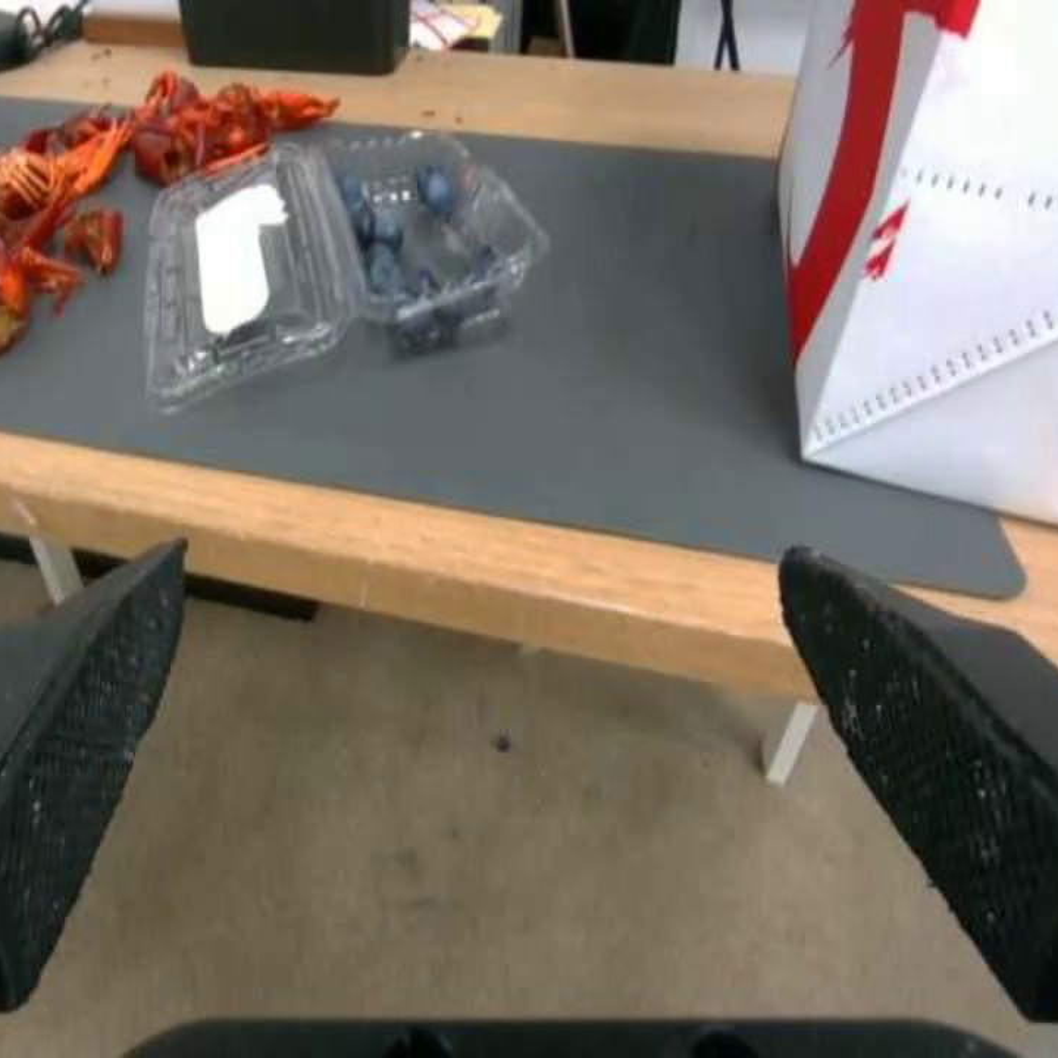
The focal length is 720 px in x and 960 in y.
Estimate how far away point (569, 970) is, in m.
0.96
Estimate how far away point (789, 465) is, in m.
0.32
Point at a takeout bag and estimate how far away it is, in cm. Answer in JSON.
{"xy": [954, 149], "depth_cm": 24.4}
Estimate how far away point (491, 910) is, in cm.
100.4
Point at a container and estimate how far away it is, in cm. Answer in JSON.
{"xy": [257, 262], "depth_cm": 38.5}
